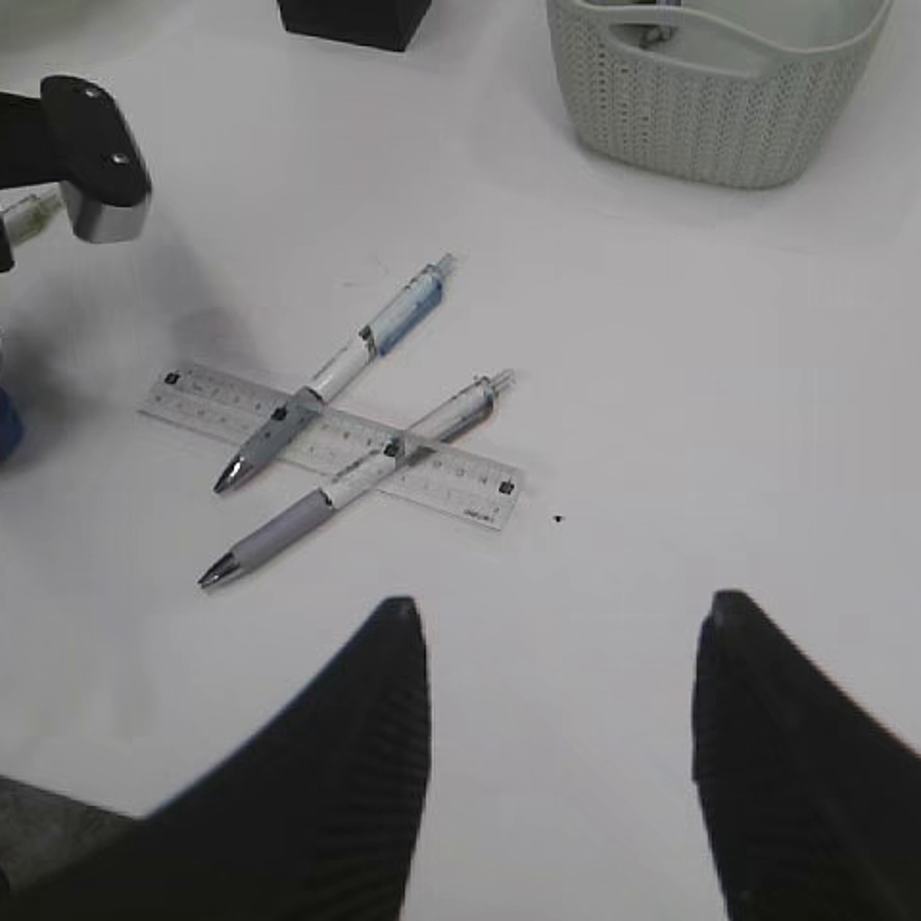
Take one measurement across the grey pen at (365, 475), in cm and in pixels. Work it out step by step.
True size ~ 15.0 cm
Edge pixels: (200, 585), (513, 378)
Apparent size = sqrt((513 - 200)**2 + (585 - 378)**2) = 375 px
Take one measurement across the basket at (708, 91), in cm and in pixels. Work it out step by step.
True size ~ 13.3 cm
Edge pixels: (563, 94), (850, 94)
Apparent size = 850 - 563 = 287 px
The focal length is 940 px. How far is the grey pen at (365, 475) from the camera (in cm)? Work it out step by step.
Distance = focal length * true size / apparent size = 940 * 15.0 / 375 = 37.6 cm
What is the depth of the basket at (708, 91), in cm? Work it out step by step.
Distance = focal length * true size / apparent size = 940 * 13.3 / 287 = 43.6 cm
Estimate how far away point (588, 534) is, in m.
0.37
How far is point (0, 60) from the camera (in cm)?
52.3
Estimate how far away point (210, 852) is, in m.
0.07
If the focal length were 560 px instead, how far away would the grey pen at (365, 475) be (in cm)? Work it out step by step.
Distance = focal length * true size / apparent size = 560 * 15.0 / 375 = 22.4 cm
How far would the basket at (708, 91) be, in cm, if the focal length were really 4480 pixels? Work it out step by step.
Distance = focal length * true size / apparent size = 4480 * 13.3 / 287 = 207.6 cm
